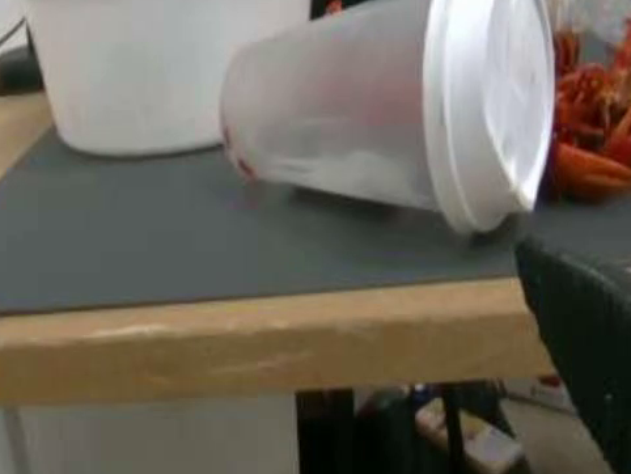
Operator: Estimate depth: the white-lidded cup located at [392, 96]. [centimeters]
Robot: 26.5 centimeters.
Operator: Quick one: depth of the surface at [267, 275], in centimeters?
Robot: 27.4 centimeters.
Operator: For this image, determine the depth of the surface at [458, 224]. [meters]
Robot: 0.273 meters.
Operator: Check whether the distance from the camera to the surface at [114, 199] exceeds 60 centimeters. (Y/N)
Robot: N.
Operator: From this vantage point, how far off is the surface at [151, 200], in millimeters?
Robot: 348 millimeters.
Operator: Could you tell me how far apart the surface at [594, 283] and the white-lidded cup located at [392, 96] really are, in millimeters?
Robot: 167 millimeters.
